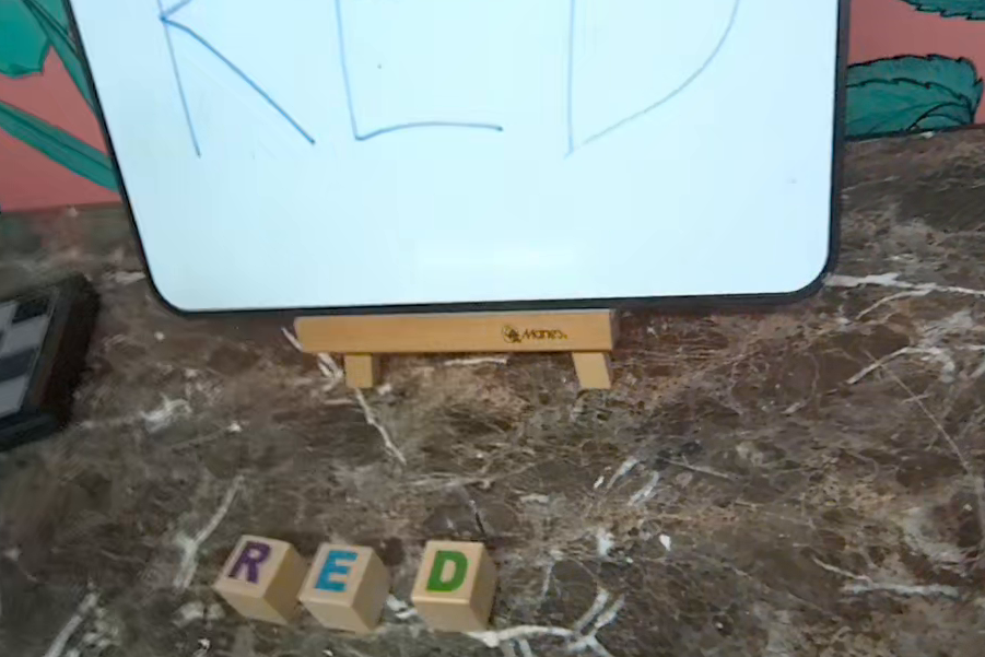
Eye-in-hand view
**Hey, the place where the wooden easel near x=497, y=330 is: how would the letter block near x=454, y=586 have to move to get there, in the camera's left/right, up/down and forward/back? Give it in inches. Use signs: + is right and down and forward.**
(0.6, -4.7, 3.0)

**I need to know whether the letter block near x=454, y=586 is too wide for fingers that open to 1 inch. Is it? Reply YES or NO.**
YES

